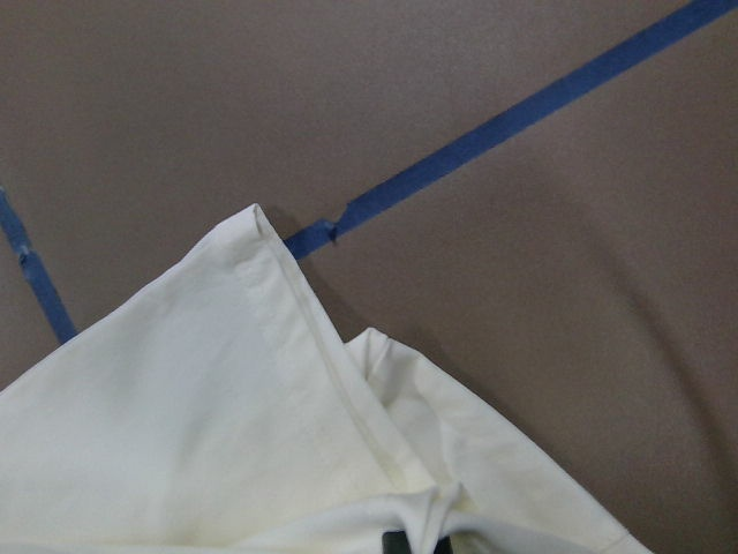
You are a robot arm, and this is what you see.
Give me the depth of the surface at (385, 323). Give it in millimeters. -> 212 mm, roughly.
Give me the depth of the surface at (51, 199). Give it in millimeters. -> 238 mm, roughly.
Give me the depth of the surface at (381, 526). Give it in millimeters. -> 172 mm, roughly.
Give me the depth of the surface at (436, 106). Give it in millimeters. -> 210 mm, roughly.
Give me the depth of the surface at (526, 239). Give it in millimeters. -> 203 mm, roughly.
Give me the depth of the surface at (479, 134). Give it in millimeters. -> 207 mm, roughly.
